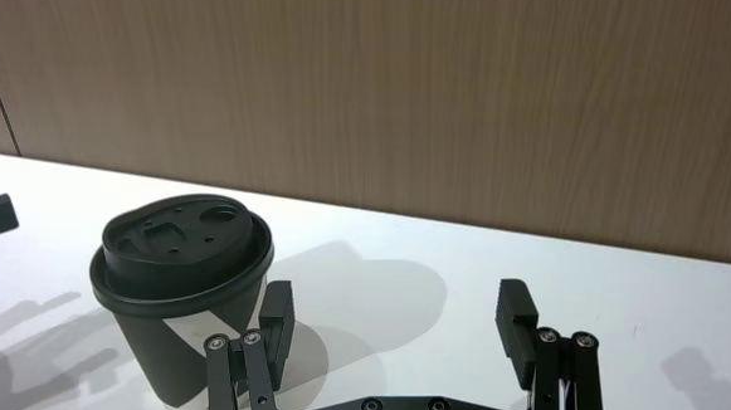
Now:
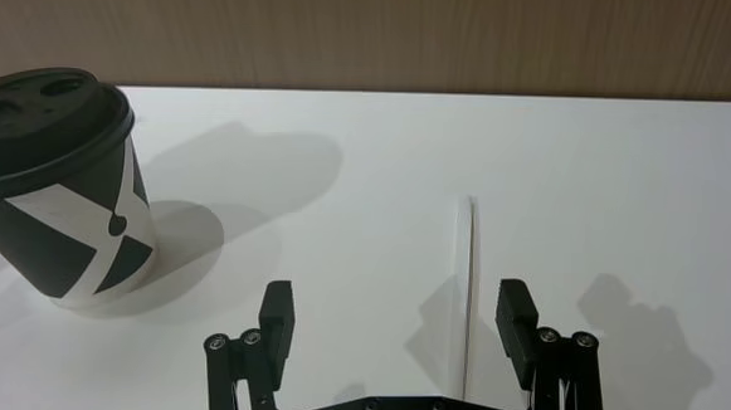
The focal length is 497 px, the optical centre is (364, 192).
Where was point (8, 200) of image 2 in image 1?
[165, 320]
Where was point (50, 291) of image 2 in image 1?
[169, 400]
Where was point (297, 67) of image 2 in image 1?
[405, 195]
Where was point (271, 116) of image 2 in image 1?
[376, 240]
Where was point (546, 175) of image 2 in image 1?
[661, 343]
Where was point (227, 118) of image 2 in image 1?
[334, 237]
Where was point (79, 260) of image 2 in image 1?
[204, 377]
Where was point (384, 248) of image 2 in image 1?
[488, 402]
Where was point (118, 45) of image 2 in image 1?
[245, 157]
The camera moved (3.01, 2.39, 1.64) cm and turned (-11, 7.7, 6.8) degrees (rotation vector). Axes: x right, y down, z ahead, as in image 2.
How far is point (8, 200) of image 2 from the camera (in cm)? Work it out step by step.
Match in image 1: (165, 320)
Lens distortion: small
With the camera's turn undone = (165, 320) rotated by (11, -7.7, -6.8) degrees = (103, 254)
Parallax in x = 103 − 8 = 95 px
Pixels from centre = 103 − 364 = -261 px
Depth = (focal length × move right − pixels from centre × move ahead) / parallax = (497 × 3.01 − (-261) × 1.64) / 95 = (1495.97 − (-428.04)) / 95 = 1924.01 / 95 = 20.3 cm
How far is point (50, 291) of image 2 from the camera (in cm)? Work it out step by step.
Match in image 1: (169, 400)
Lens distortion: small
With the camera's turn undone = (169, 400) rotated by (11, -7.7, -6.8) degrees = (124, 329)
Parallax in x = 124 − 50 = 74 px
Pixels from centre = 124 − 364 = -240 px
Depth = (focal length × move right − pixels from centre × move ahead) / parallax = (497 × 3.01 − (-240) × 1.64) / 74 = (1495.97 − (-393.6)) / 74 = 1889.57 / 74 = 25.5 cm
